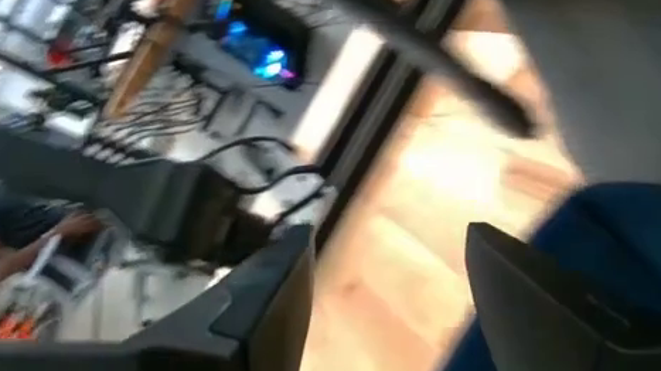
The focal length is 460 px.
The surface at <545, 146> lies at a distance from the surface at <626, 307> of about 23.7 cm.
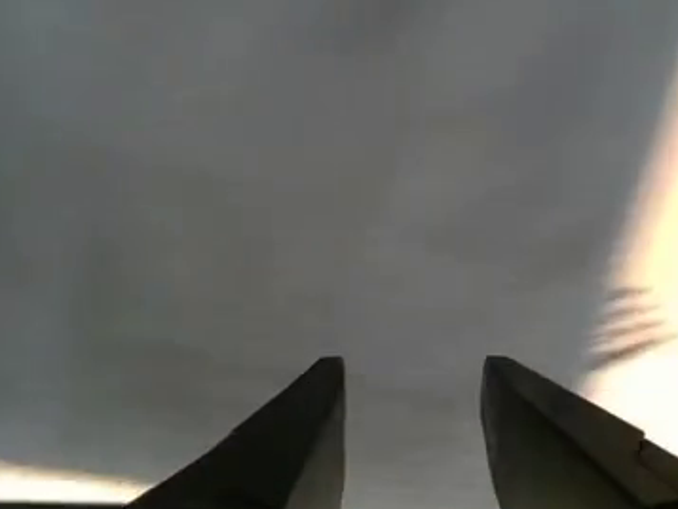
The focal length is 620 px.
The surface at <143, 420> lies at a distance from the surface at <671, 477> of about 13.5 cm.
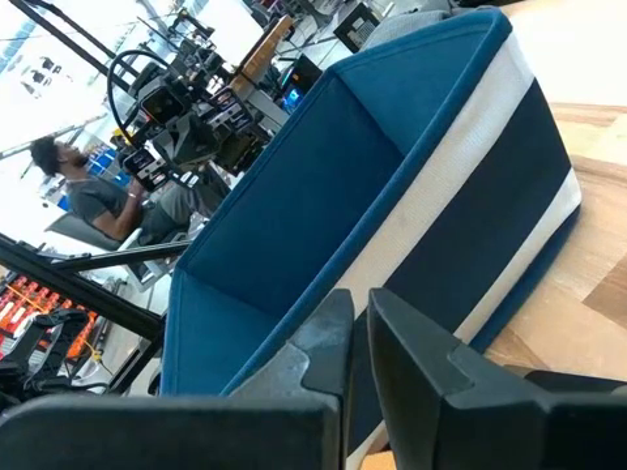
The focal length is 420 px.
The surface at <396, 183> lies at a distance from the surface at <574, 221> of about 14.5 cm.
